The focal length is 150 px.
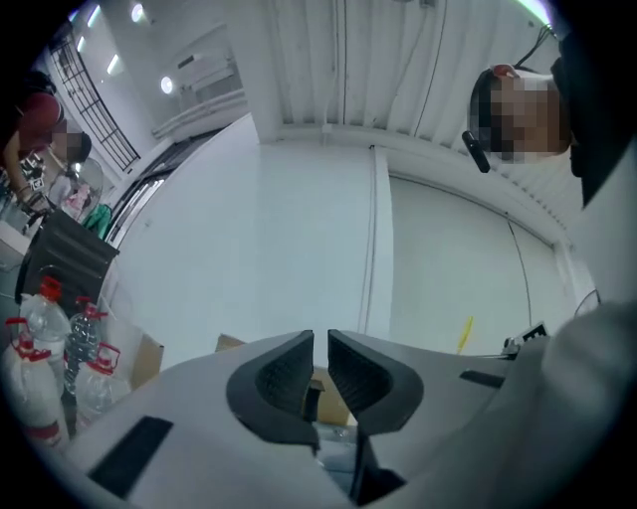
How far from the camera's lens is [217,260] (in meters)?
0.75

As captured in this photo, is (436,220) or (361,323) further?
(436,220)

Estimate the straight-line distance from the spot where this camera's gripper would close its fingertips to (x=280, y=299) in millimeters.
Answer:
597

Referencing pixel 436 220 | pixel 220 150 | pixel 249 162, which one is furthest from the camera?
pixel 220 150

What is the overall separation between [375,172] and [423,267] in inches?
30.16

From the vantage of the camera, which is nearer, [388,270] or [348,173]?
[388,270]

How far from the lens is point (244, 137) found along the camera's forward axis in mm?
1504

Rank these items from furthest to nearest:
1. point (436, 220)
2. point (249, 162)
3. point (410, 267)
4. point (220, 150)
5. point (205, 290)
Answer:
point (220, 150), point (249, 162), point (436, 220), point (410, 267), point (205, 290)

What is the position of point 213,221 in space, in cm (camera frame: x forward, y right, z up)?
(88.6, -71.0, 23.2)

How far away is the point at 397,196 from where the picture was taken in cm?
115.3

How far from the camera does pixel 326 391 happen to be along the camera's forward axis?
1.481ft

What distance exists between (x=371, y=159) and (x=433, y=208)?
0.69 metres

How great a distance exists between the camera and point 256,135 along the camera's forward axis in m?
1.49

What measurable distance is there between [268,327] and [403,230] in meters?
1.05

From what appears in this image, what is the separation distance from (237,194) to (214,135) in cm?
379.7

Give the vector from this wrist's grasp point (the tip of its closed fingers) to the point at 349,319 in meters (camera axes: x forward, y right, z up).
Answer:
(0.503, 0.127, -0.225)

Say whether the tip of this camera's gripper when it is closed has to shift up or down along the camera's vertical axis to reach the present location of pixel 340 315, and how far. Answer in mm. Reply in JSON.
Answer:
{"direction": "down", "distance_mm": 209}

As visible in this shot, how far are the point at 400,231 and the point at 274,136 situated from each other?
1500 mm

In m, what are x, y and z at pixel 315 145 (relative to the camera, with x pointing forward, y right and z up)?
(1.266, -0.034, 1.066)

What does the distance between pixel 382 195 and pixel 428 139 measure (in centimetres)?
111.5

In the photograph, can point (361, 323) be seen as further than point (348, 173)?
No

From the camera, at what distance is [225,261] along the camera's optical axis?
0.75 m

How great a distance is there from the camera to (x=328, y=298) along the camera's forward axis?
2.154ft

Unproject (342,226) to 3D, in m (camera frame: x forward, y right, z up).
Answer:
(0.828, 0.137, 0.165)

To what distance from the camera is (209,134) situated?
2.92 meters

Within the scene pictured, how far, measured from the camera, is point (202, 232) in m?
0.85

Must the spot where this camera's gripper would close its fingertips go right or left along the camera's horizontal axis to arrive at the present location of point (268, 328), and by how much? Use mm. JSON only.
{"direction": "left", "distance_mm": 227}
